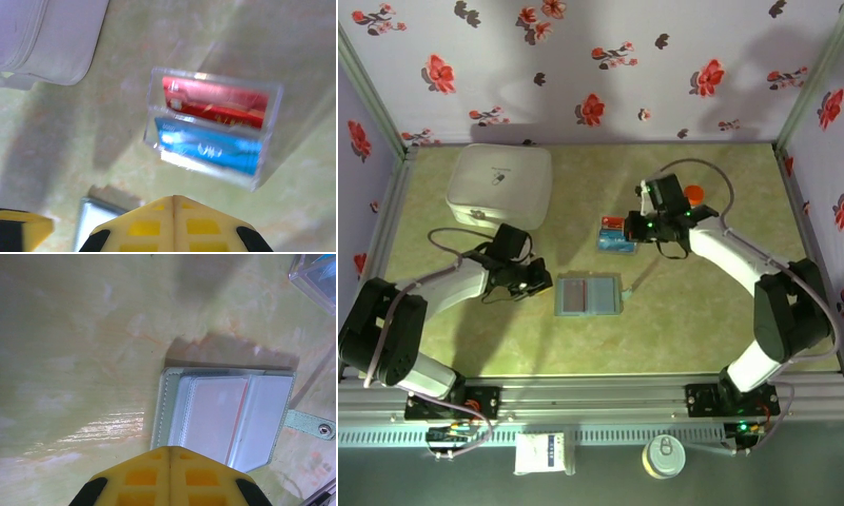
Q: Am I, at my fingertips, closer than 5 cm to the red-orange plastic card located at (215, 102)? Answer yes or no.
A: No
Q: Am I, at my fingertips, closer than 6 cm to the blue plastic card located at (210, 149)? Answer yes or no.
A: No
